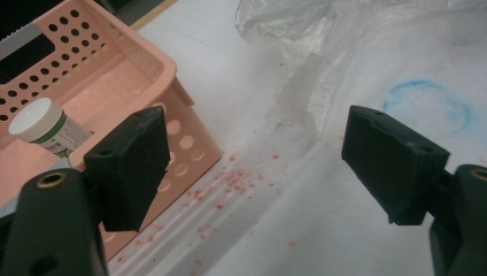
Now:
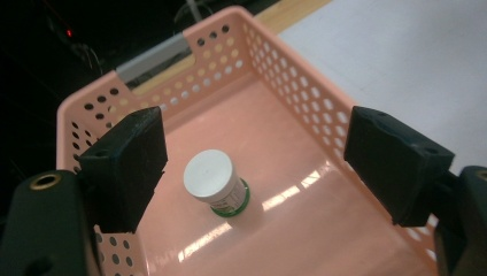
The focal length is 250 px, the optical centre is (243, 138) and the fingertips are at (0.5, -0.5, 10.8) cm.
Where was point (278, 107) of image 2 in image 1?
[144, 80]
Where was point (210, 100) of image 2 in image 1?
[87, 81]
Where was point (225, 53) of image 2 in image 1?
[84, 36]
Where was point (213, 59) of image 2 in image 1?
[73, 43]
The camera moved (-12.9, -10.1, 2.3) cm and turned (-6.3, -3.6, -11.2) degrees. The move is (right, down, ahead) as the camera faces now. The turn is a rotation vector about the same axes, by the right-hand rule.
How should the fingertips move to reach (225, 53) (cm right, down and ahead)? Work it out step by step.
In image 1: (84, 36)
Lens distortion: small
Corrected for the turn = (84, 36) rotated by (6.3, 3.6, 11.2) degrees = (122, -22)
Shift in x = 122 - 225 = -103 px
Pixels from centre = 122 - 243 = -121 px
Depth = (focal length · move right - pixels from centre · move ahead) / shift = (250 · (-12.9) - (-121) · 2.3) / (-103) = (-3225 - (-278.3)) / (-103) = -2946.7 / (-103) = 28.6 cm
Right of the camera = (x - centre x) · depth / focal length = (225 - 243) · 28.6 / 250 = -2.1 cm
Down from the camera = (y - centre y) · depth / focal length = (53 - 138) · 28.6 / 250 = -9.7 cm
Offset = (right, down, depth) - fingertips = (-2.1, -9.7, 28.6) - (0.5, -0.5, 10.8) = (-2.6, -9.2, 17.8) cm
If I closed now, would that point be between the fingertips? no
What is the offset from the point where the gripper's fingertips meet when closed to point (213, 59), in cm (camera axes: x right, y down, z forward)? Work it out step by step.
In image 1: (73, 43)
Lens distortion: small
Corrected for the turn = (73, 43) rotated by (6.3, 3.6, 11.2) degrees = (111, -16)
Shift in x = 111 - 213 = -102 px
Pixels from centre = 111 - 243 = -132 px
Depth = (focal length · move right - pixels from centre · move ahead) / shift = (250 · (-12.9) - (-132) · 2.3) / (-102) = (-3225 - (-303.6)) / (-102) = -2921.4 / (-102) = 28.6 cm
Right of the camera = (x - centre x) · depth / focal length = (213 - 243) · 28.6 / 250 = -3.4 cm
Down from the camera = (y - centre y) · depth / focal length = (59 - 138) · 28.6 / 250 = -9.0 cm
Offset = (right, down, depth) - fingertips = (-3.4, -9.0, 28.6) - (0.5, -0.5, 10.8) = (-3.9, -8.5, 17.8) cm
If I closed now, would that point be between the fingertips? no
